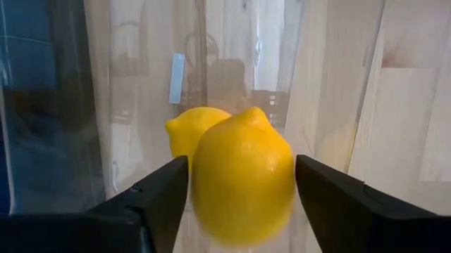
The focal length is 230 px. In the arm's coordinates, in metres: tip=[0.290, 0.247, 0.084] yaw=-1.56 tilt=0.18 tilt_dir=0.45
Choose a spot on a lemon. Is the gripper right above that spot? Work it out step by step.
Lemon: at (243, 184)
Where the gripper would land: (247, 166)
Gap right in the picture ~ -0.002 m
Gap up in the picture ~ 0.000 m
Picture right, in the arm's axes = (cos(yaw), sin(yaw)) = (cos(-1.56), sin(-1.56)) = (0.011, -1.000)
Picture up, in the arm's axes = (-sin(yaw), cos(yaw)) = (1.000, 0.011)
Move = gap right * picture right + gap up * picture up = -0.002 * (0.011, -1.000) + 0.000 * (1.000, 0.011) = (0.000, 0.002) m
Goal = tip + move = (0.290, 0.247) + (0.000, 0.002) = (0.290, 0.249) m
Length of the move = sqrt(0.000**2 + 0.002**2) = 0.002 m
Lined up (within 0.02 m)? 0.002 < 0.02, so yes
